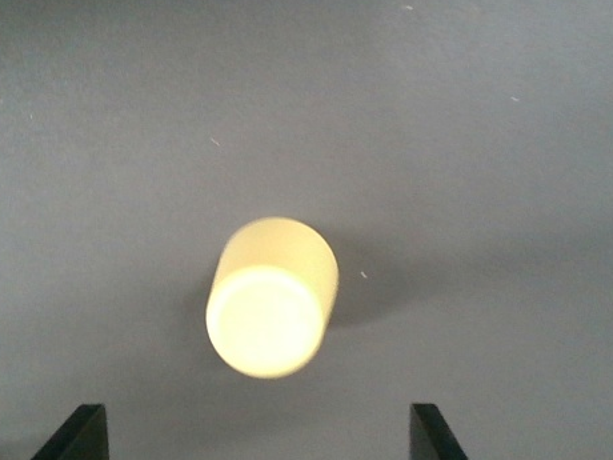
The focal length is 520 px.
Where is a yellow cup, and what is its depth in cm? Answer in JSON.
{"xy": [273, 291], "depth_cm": 24.3}
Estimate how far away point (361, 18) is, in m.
0.29
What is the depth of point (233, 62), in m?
0.30
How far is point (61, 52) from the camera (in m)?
0.30
